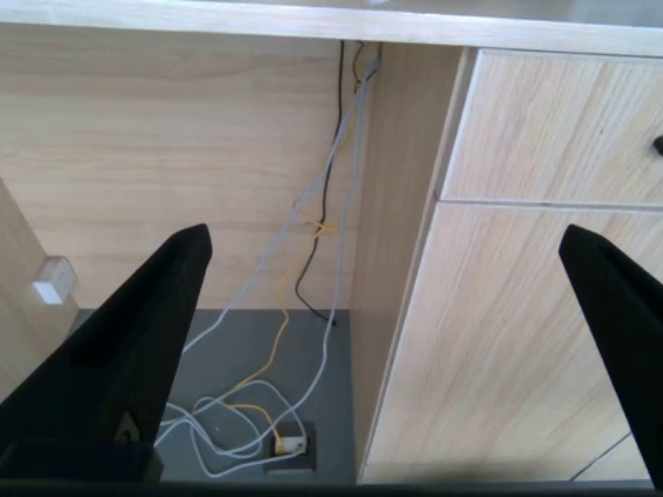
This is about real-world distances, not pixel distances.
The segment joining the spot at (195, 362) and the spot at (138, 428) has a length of 112.7 centimetres.
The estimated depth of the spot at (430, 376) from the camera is 55.3 centimetres.
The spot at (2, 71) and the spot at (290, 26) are 79.9 centimetres apart.
